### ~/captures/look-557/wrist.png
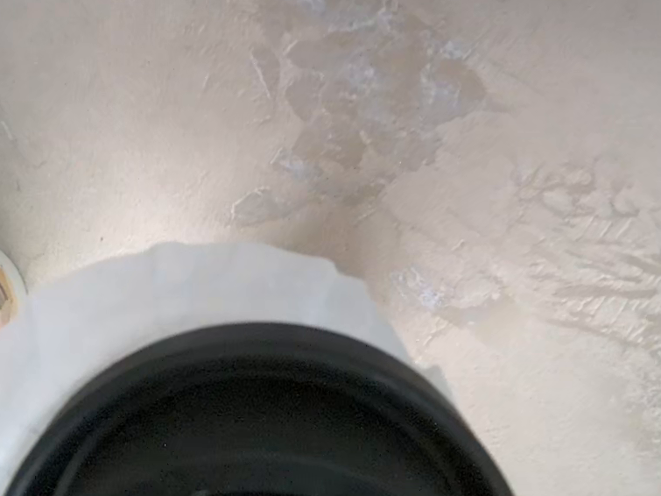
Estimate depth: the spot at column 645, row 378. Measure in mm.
275
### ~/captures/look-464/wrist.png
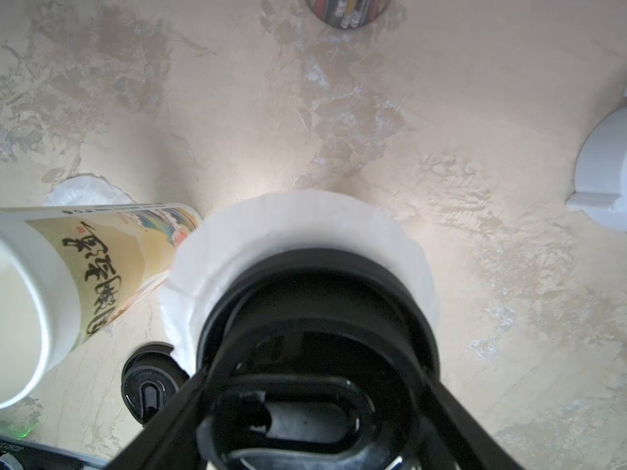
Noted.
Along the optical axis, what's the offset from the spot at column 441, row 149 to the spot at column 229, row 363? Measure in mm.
-169
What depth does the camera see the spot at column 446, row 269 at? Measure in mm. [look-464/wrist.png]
267
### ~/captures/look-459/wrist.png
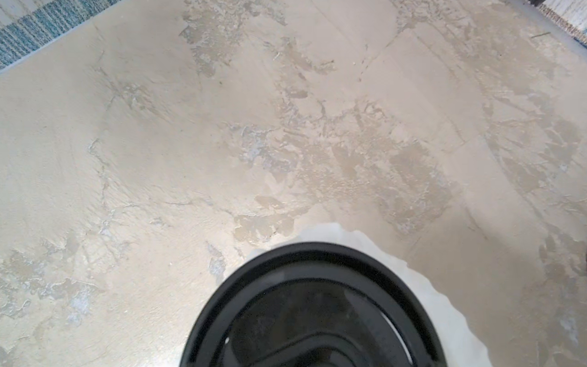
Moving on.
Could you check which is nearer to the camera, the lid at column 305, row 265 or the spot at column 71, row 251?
lid at column 305, row 265
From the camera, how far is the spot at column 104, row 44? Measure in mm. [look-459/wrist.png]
388
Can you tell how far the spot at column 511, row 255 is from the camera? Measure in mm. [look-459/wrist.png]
274
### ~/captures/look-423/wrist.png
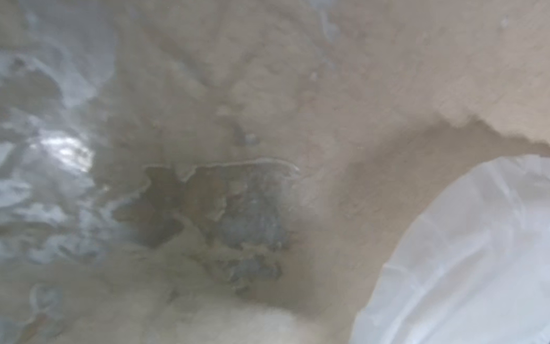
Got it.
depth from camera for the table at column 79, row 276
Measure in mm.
93
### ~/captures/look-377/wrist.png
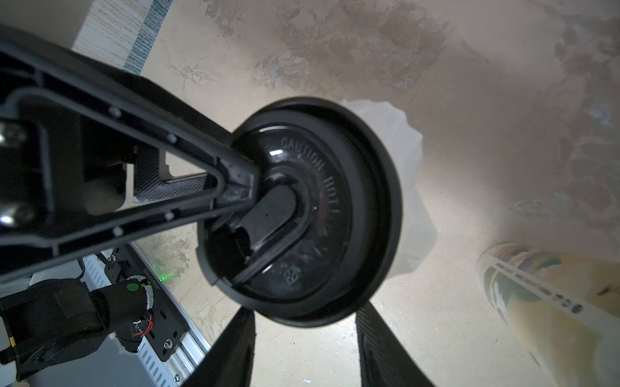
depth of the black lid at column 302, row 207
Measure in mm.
83
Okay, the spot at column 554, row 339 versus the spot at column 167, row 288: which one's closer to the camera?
spot at column 554, row 339
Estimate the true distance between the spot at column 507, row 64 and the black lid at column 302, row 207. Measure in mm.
262
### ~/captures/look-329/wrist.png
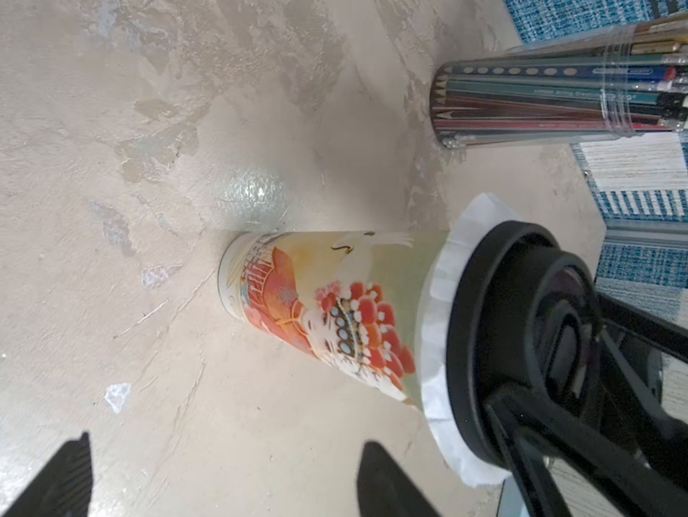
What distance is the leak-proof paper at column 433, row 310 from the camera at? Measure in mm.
186
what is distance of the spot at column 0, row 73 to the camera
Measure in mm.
179
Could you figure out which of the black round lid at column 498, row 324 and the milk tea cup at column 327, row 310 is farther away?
milk tea cup
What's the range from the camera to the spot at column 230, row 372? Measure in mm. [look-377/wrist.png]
66
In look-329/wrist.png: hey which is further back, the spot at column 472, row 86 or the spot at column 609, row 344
spot at column 472, row 86
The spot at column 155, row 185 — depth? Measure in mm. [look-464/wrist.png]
272
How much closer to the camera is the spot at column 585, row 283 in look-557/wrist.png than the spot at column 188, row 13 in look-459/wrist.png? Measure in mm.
129
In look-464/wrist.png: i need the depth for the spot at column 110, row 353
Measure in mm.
314
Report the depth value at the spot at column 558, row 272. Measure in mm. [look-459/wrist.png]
266
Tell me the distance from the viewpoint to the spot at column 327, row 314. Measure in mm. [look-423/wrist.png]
109
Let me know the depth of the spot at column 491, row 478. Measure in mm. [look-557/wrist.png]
97
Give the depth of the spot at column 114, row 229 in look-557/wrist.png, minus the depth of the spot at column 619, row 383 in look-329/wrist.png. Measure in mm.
45
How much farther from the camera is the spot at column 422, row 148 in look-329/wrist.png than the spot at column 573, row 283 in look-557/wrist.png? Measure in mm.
190
